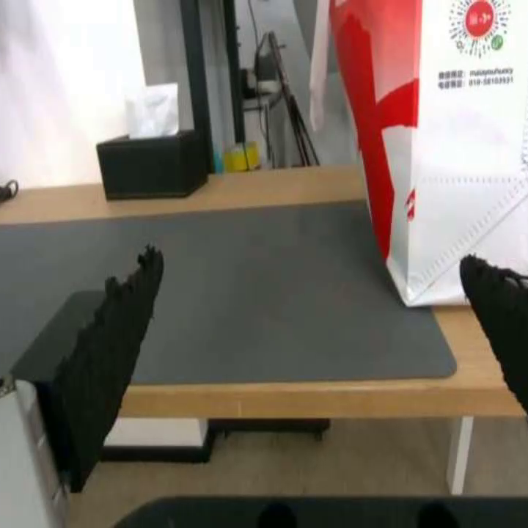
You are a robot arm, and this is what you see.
The real-world length of the black tissue box at pixel 152,167 comes to approximately 227 millimeters.
In this image, the depth of the black tissue box at pixel 152,167 is roughly 760 millimeters.
